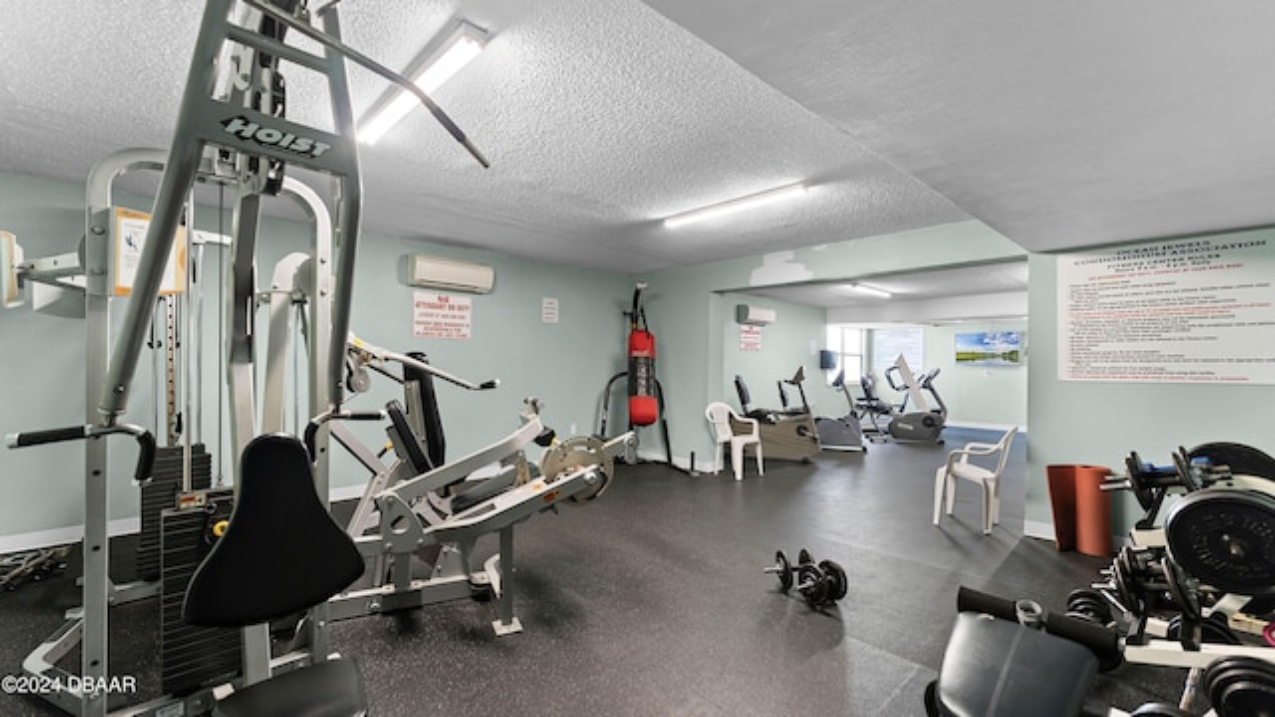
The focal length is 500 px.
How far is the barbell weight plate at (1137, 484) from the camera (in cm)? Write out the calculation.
Endpoints: (1132, 450), (1147, 511)
Real size ≈ 25.3 cm
Size in pixels = √((1147 - 1132)² + (511 - 450)²) = 63 px
Depth = focal length × real size / size in pixels = 500 × 25.3 / 63 = 200.8 cm
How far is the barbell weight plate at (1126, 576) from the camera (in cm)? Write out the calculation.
Endpoints: (1125, 546), (1135, 615)
Real size ≈ 27.9 cm
Size in pixels = √((1135 - 1125)² + (615 - 546)²) = 70 px
Depth = focal length × real size / size in pixels = 500 × 27.9 / 70 = 199.3 cm
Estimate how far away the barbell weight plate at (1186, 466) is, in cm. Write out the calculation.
Endpoints: (1177, 446), (1197, 490)
Real size ≈ 17.3 cm
Size in pixels = √((1197 - 1177)² + (490 - 446)²) = 48 px
Depth = focal length × real size / size in pixels = 500 × 17.3 / 48 = 180.2 cm
